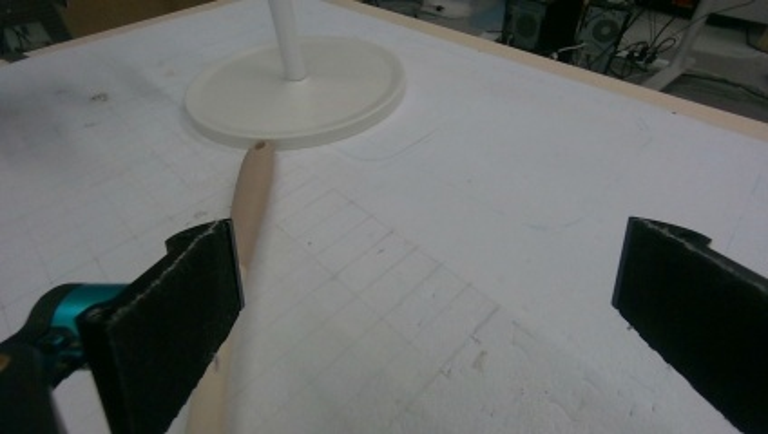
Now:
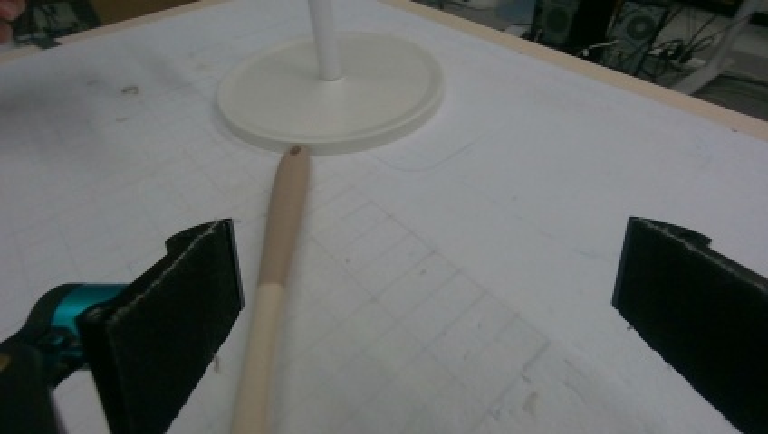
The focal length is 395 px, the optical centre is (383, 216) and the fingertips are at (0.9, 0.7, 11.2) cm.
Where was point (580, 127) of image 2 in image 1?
[535, 116]
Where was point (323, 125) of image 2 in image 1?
[287, 122]
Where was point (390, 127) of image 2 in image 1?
[351, 121]
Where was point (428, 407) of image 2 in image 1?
[383, 370]
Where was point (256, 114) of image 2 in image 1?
[222, 114]
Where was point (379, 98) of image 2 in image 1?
[342, 95]
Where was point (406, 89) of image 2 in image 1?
[368, 86]
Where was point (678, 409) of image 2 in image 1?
[616, 359]
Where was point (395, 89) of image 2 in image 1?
[358, 87]
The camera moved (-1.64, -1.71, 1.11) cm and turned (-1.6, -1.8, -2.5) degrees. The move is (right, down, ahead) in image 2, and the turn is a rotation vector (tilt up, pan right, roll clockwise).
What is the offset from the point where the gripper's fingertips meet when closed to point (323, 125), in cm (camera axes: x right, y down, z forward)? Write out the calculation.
In image 1: (287, 122)
Lens distortion: small
Without the rotation = (287, 122) rotated by (1.6, 1.8, 2.5) degrees = (304, 107)
Parallax in x = 304 − 323 = -19 px
Pixels from centre = 304 − 383 = -79 px
Depth = (focal length × move right − pixels from centre × move ahead) ÷ parallax = (395 × (-1.64) − (-79) × 1.11) ÷ (-19) = (-647.8 − (-87.69)) ÷ (-19) = -560.11 ÷ (-19) = 29.5 cm
Right of the camera = (x − centre x) × depth ÷ focal length = (323 − 383) × 29.5 ÷ 395 = -4.5 cm
Down from the camera = (y − centre y) × depth ÷ focal length = (125 − 216) × 29.5 ÷ 395 = -6.8 cm
Offset = (right, down, depth) − fingertips = (-4.5, -6.8, 29.5) − (0.9, 0.7, 11.2) = (-5.4, -7.5, 18.3) cm
If I closed now, would that point be between the fingertips? no
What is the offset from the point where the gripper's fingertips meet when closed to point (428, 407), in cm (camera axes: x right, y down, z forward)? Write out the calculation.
In image 1: (383, 370)
Lens distortion: small
Without the rotation = (383, 370) rotated by (1.6, 1.8, 2.5) degrees = (389, 358)
Parallax in y = 358 − 407 = -49 px
Pixels from centre = 358 − 216 = 142 px
Depth = (focal length × move down − pixels from centre × move ahead) ÷ parallax = (395 × (-1.71) − 142 × 1.11) ÷ (-49) = (-675.45 − 157.62) ÷ (-49) = -833.07 ÷ (-49) = 17.0 cm
Right of the camera = (x − centre x) × depth ÷ focal length = (428 − 383) × 17.0 ÷ 395 = 1.9 cm
Down from the camera = (y − centre y) × depth ÷ focal length = (407 − 216) × 17.0 ÷ 395 = 8.2 cm
Offset = (right, down, depth) − fingertips = (1.9, 8.2, 17.0) − (0.9, 0.7, 11.2) = (1.0, 7.5, 5.8) cm
If I closed now, would that point be between the fingertips? no
